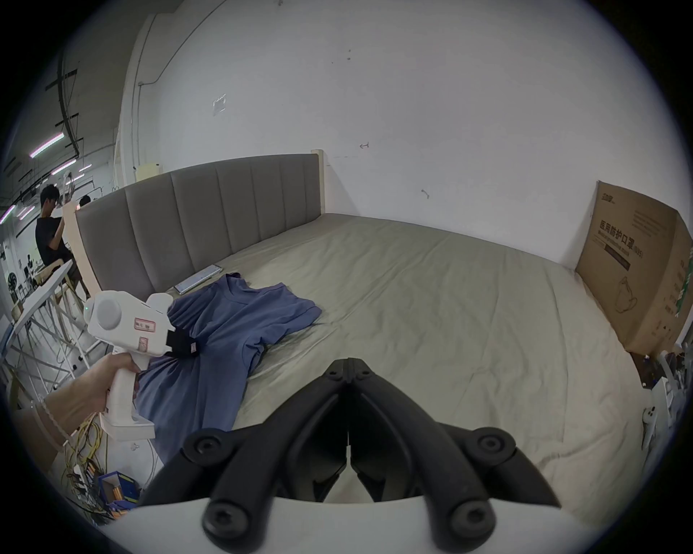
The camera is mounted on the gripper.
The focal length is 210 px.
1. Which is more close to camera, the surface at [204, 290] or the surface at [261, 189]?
surface at [204, 290]
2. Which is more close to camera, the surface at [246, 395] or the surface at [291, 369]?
surface at [246, 395]
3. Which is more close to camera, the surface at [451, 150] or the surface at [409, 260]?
surface at [409, 260]
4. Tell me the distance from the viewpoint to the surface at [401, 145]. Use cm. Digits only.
84.0
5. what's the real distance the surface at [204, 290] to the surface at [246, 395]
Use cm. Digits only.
33.4
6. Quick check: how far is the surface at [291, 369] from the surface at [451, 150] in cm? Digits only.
102.1
